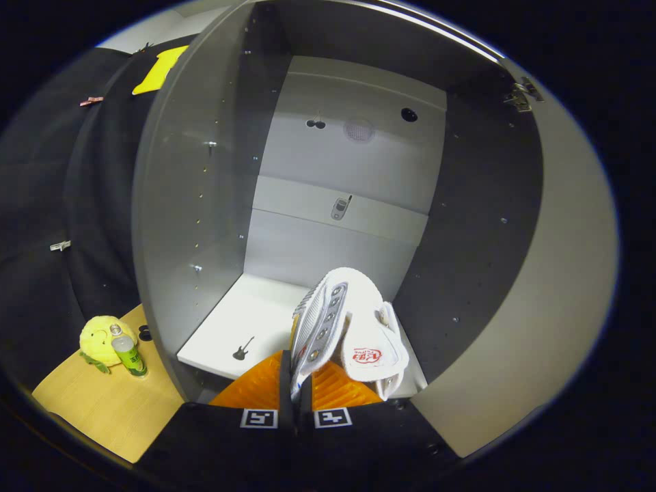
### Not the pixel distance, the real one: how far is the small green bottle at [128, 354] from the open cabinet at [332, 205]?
About 58.9 cm.

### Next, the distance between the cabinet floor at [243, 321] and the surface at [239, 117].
About 34.0 cm.

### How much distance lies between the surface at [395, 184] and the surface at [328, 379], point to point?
About 40.8 cm.

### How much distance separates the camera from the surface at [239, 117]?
About 23.6 cm.

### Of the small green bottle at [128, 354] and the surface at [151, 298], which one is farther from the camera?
The small green bottle at [128, 354].

